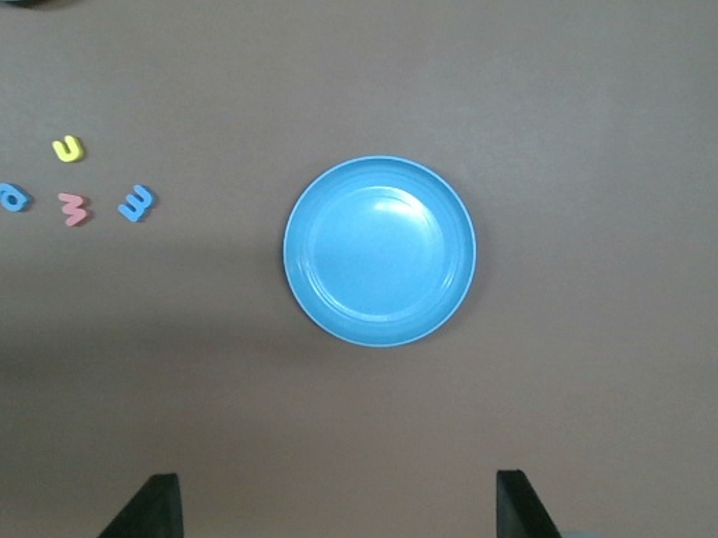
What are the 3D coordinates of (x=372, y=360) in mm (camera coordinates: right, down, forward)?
(16, 101, 590)

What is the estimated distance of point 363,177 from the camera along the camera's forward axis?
55.5 centimetres

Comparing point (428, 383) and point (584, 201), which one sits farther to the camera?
point (428, 383)

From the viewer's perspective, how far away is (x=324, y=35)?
1.787ft

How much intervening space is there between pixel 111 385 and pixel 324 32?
450mm

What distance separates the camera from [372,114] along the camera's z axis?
1.813 ft

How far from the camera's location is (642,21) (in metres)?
0.525

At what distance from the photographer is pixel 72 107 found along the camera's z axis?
1.867 ft

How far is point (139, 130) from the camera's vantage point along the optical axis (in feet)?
1.866

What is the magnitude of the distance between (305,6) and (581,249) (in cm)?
37.8

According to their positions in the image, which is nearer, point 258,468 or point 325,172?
point 325,172

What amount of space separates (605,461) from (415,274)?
0.306 metres

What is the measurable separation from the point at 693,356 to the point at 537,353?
0.171 meters

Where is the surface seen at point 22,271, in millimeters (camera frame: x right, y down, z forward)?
(-371, 3, 598)

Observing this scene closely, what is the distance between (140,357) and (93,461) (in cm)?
14.3

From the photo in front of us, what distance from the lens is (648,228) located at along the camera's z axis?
55.2cm

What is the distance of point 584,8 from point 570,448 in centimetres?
46.6

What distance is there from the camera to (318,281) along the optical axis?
57.4 cm

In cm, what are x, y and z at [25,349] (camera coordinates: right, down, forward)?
(-37.7, 9.1, 61.0)

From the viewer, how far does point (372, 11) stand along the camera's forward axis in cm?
53.9

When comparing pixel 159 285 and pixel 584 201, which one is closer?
pixel 584 201
